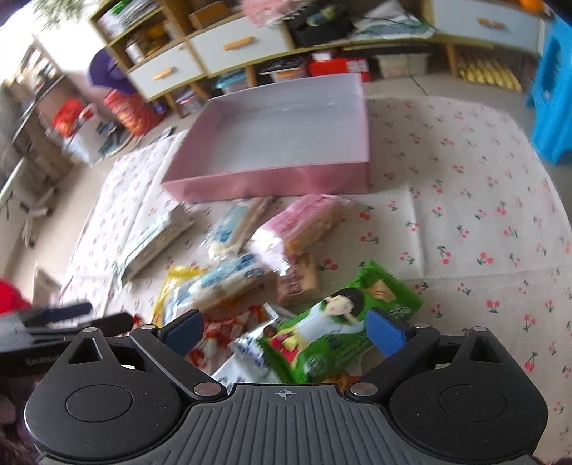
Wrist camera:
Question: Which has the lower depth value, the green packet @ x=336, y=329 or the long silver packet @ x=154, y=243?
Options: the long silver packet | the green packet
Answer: the green packet

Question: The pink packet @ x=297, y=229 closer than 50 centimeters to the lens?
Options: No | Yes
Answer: Yes

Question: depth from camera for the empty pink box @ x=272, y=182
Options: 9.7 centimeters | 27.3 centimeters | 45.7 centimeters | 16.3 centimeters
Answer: 27.3 centimeters

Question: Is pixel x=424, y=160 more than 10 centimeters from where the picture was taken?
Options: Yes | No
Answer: Yes

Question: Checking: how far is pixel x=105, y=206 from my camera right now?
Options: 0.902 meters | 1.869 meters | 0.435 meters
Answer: 0.435 meters

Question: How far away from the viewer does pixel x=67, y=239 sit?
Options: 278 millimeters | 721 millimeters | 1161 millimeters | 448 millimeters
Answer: 1161 millimeters

